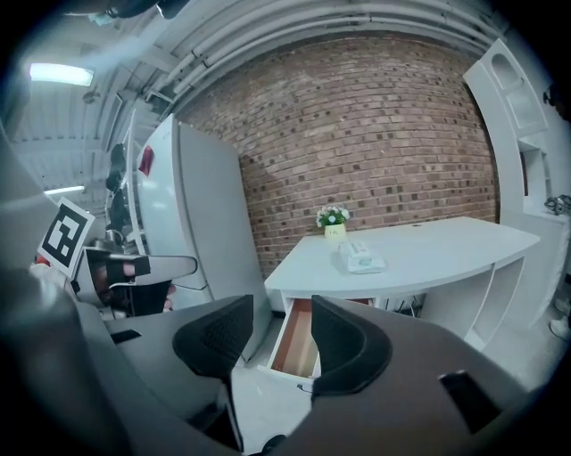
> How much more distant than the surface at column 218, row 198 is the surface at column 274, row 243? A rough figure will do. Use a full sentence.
The depth of the surface at column 274, row 243 minus the depth of the surface at column 218, row 198 comes out to 33 cm.
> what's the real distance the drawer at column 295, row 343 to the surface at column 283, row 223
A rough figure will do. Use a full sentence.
A straight line from the drawer at column 295, row 343 to the surface at column 283, row 223 would be 73 cm long.
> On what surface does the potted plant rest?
The potted plant rests on a white tabletop.
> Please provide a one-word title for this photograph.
Workspace
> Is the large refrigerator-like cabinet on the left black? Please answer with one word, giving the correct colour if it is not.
White
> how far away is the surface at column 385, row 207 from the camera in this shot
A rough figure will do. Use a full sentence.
Looking through the camera, the surface at column 385, row 207 is about 73 cm away.
